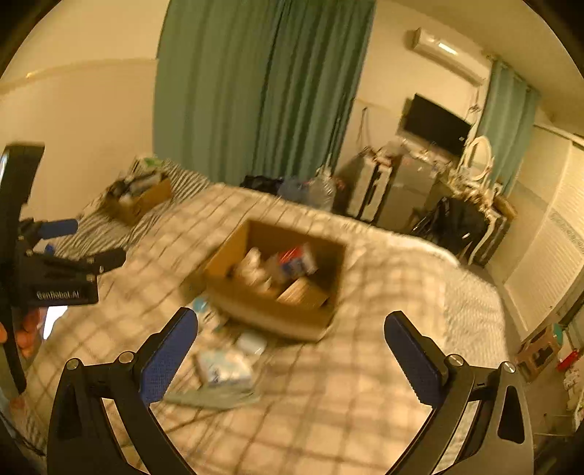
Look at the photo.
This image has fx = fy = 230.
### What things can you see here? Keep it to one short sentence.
There is an open brown box with items inside, some small items lying beside it, a patterned bedspread, green curtains, a wall-mounted screen, an air conditioner and black gripper parts.

### Check if the white packet at pixel (224, 367) is closer to camera than the point at (231, 83).
yes

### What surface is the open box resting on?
A bed with a patterned cover

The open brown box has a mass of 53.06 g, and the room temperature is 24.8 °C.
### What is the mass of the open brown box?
The open brown box has a mass of 53.06 g.

### For the log: distance between the point at (231, 83) and the white packet at pixel (224, 367)? Reply in plain English.
The point at (231, 83) and the white packet at pixel (224, 367) are 177.5 cm apart.

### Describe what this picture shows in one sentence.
Black gripper parts frame a view of a bedroom, where an open brown box and a few small items lie on a bed with a patterned cover.

